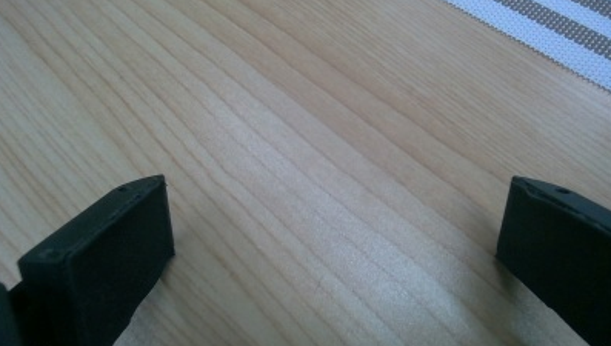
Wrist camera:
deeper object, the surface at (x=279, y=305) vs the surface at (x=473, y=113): surface at (x=473, y=113)
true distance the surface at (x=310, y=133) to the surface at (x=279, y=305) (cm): 5.6
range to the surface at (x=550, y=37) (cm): 13.3
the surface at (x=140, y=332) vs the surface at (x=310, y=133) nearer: surface at (x=140, y=332)
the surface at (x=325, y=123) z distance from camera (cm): 11.6
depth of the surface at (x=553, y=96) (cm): 12.1
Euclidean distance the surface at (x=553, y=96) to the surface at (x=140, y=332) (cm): 15.5
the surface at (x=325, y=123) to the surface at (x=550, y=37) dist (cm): 10.0
